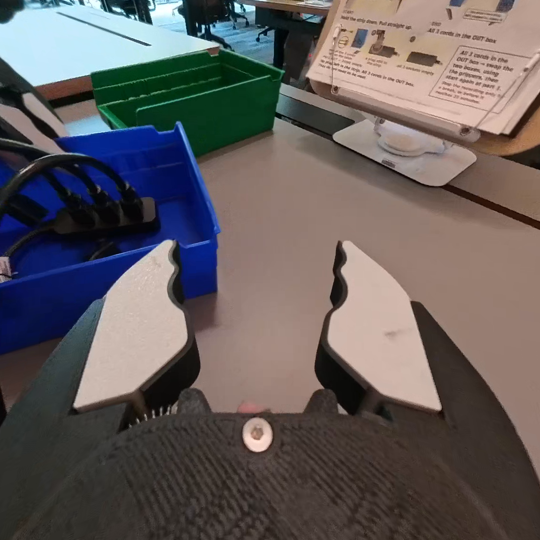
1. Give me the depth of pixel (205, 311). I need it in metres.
0.272
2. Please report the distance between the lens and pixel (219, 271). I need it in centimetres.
30.3
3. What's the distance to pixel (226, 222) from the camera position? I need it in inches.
14.0
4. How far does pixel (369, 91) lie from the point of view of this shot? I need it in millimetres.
365
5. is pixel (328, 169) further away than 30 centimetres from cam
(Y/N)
Y
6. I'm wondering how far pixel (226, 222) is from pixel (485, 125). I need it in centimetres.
33.7
